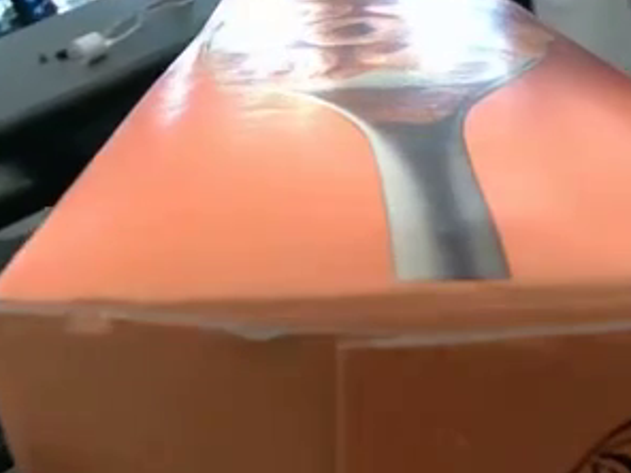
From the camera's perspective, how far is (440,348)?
3.8 cm

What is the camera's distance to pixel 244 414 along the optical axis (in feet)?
0.135

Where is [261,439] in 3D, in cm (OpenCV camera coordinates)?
(-0.3, 1.3, 4.2)

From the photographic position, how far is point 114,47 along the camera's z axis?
3.426ft

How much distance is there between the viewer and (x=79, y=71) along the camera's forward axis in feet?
3.252

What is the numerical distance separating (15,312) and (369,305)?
23mm

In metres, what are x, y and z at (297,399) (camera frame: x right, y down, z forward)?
(-0.001, 0.010, 0.041)

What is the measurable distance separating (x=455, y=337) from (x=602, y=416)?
0.037ft

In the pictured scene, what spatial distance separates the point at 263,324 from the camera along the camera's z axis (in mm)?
39

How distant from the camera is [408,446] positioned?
4.2 centimetres

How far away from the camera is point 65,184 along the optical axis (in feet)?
3.260

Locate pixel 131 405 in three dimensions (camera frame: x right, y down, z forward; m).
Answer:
(-0.011, 0.010, 0.042)

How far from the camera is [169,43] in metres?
0.989

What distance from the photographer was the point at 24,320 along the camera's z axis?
0.044 m

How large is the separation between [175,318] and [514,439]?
2.2cm
